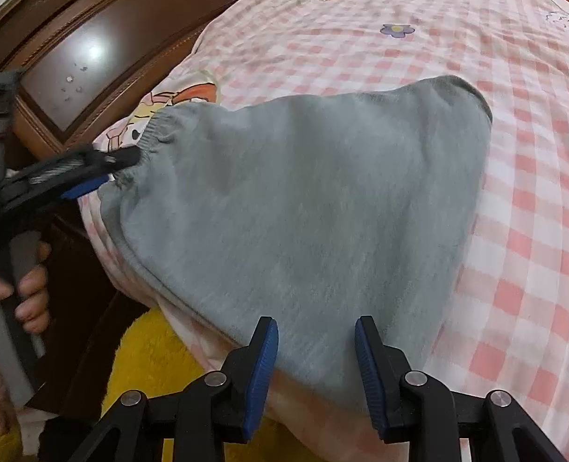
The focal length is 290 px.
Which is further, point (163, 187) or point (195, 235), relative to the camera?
point (163, 187)

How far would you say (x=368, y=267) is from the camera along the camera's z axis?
0.433ft

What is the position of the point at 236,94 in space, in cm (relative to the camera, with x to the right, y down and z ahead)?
(-6.3, -17.2, 33.1)

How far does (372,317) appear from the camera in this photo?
109 mm

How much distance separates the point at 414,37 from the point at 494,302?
35.8 cm

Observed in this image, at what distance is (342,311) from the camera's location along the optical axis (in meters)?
0.127

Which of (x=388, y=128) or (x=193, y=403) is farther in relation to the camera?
(x=388, y=128)

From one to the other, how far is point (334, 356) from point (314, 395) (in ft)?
0.098

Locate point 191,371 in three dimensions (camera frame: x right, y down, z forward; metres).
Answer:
(-0.071, 0.101, 0.185)

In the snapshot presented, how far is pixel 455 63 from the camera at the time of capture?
0.784ft

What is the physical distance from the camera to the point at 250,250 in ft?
0.543

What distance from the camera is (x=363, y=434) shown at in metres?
0.108

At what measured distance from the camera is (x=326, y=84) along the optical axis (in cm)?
28.0

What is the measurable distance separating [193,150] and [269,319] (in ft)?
0.575

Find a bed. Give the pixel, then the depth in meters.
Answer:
[528,227], 0.122 meters

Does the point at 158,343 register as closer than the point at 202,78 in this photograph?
Yes

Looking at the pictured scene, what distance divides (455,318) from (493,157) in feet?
0.390

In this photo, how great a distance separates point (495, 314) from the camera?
0.357ft
